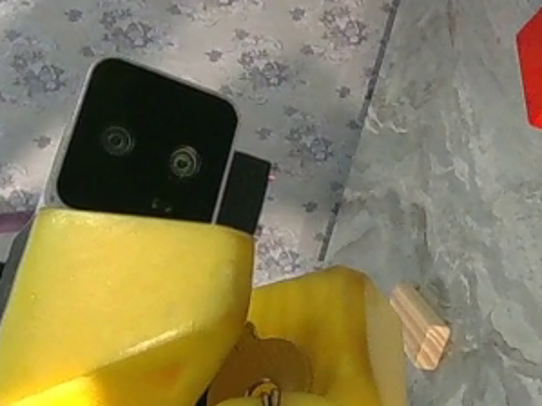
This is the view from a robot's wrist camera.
[request] Tell me how far into the scene the point at x=530, y=356 sits, measured from the camera. Measure in m.
[reply] about 0.355 metres
[request] Work out how far the point at x=397, y=160 is from the camera's viewpoint. Measure in m.
[reply] about 0.556 metres
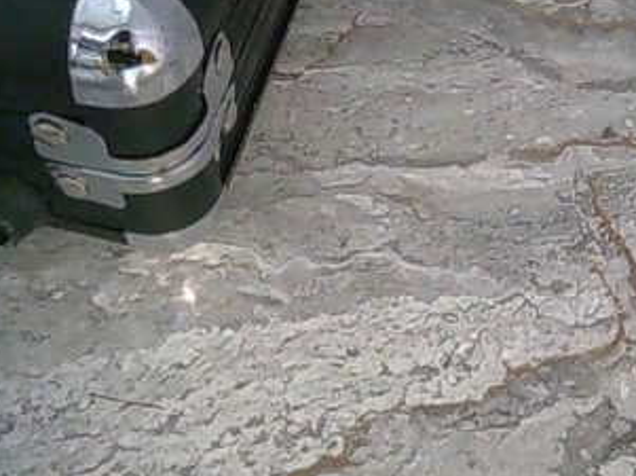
[request] Tell me how far into the scene the point at x=425, y=212 sits, measured from the camera. Measure in m.
[reply] about 0.178 metres
[request] Work out how far the point at x=554, y=20 is from the camera's viewpoint. Measure in m.
[reply] about 0.210 metres
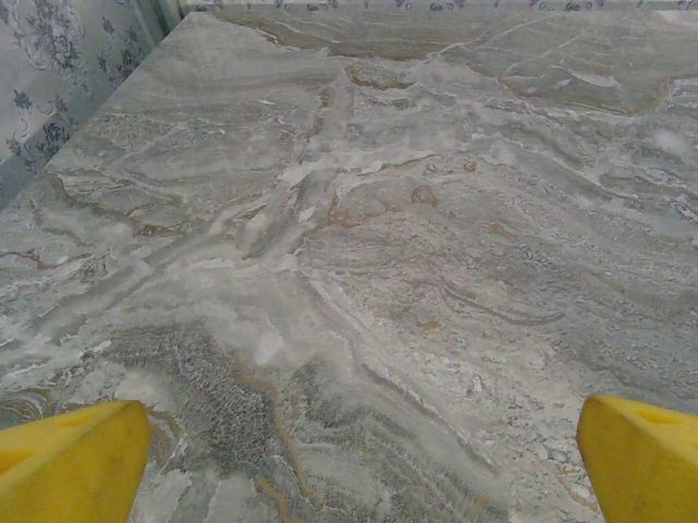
[request] Tell me how far into the scene the point at x=370, y=167 sits, measured from the camera. Measure in m.
[reply] about 0.239 metres
[request] Work out how far the point at x=553, y=429 is from the camera's viewpoint. Measure in m.
[reply] about 0.147 metres
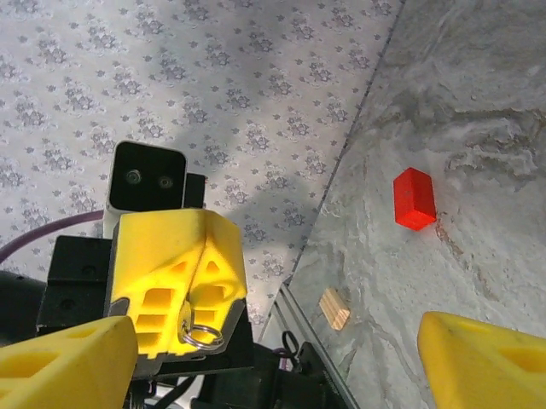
[request] Tell me how far into the scene the point at x=268, y=27 sits, measured from the camera. Measure in m.
[reply] about 0.634 metres
[request] Work out how far the point at x=397, y=22 is from the camera's viewpoint. Measure in m.
[reply] about 0.626 metres
